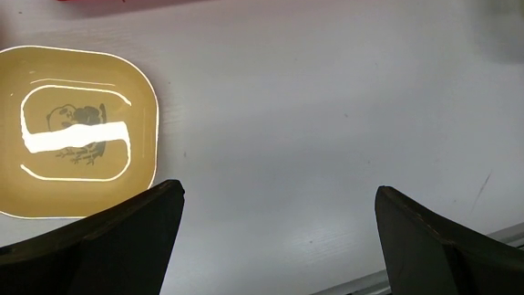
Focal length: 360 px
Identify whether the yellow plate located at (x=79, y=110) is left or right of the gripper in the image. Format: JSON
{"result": "left"}
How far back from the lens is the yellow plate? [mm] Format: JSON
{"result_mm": 326}
